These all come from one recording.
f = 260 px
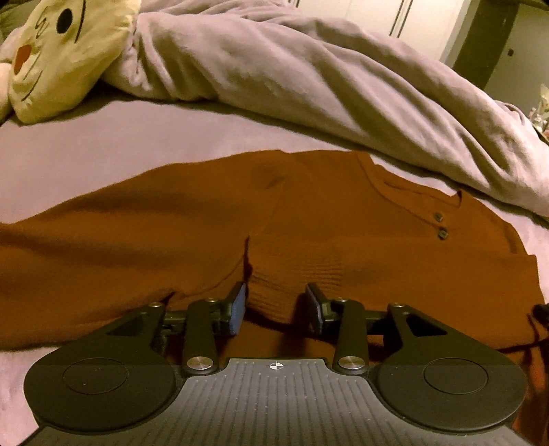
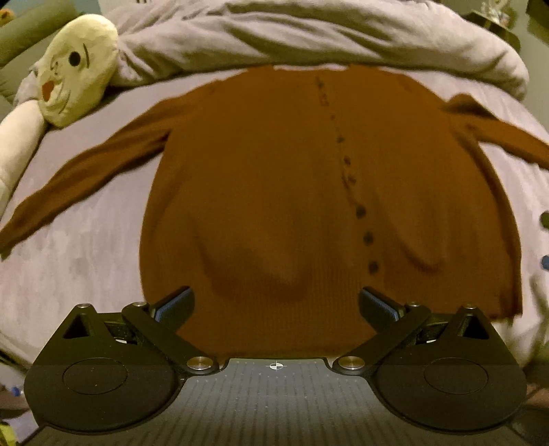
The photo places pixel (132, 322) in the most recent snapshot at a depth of 8 centimeters.
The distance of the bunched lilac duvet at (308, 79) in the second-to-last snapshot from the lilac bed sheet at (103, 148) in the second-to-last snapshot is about 27 centimeters.
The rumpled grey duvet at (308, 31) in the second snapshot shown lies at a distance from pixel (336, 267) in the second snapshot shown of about 52 centimeters.
